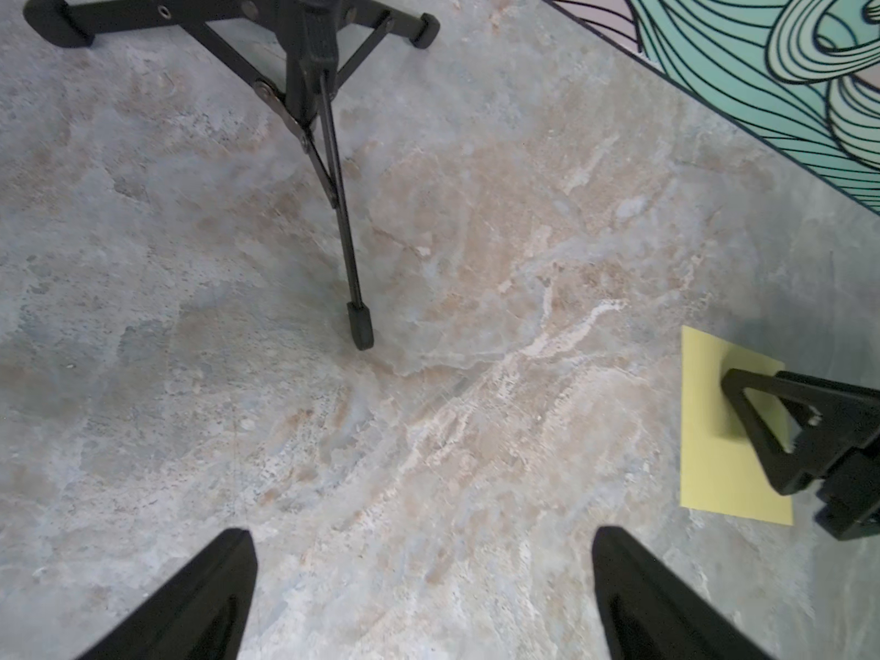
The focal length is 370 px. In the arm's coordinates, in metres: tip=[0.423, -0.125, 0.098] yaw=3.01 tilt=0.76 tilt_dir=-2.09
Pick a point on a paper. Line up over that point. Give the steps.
Paper: pixel (724, 482)
Where the gripper would land: (358, 487)
Offset right in the picture: about 0.264 m
Offset up in the picture: about -0.011 m
Picture right, in the arm's axes = (cos(yaw), sin(yaw)) = (cos(3.01), sin(3.01)) = (-0.991, 0.131)
Picture up, in the arm's axes = (-sin(yaw), cos(yaw)) = (-0.131, -0.991)
Move = offset right * picture right + offset up * picture up = 0.264 * (-0.991, 0.131) + (-0.011) * (-0.131, -0.991) = (-0.260, 0.045) m
New position = tip + move = (0.423, -0.125) + (-0.260, 0.045) = (0.163, -0.080) m
Length of the move = sqrt((-0.260)^2 + 0.045^2) = 0.264 m
Lined up before moving (within 0.02 m)? 0.264 >= 0.02, so no
